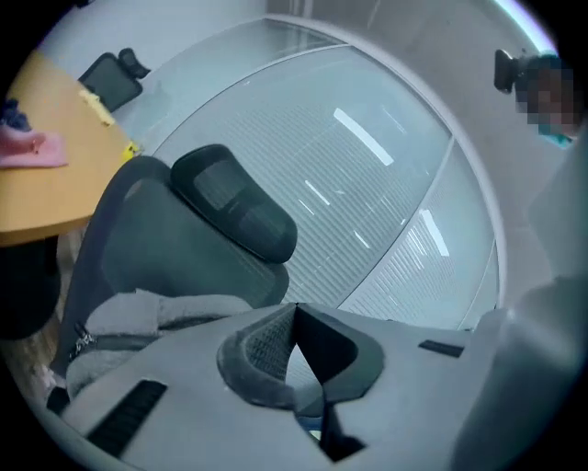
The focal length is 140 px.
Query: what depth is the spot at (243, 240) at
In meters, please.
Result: approximately 0.323 meters
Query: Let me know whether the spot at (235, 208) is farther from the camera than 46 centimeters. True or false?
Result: false
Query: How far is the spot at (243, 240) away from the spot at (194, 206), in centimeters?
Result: approximately 13.5 centimeters
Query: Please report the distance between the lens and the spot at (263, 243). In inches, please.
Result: approximately 13.9 inches
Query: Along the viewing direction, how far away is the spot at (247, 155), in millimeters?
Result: approximately 483 millimeters
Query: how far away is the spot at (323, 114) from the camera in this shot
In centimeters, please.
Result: approximately 50.6 centimeters
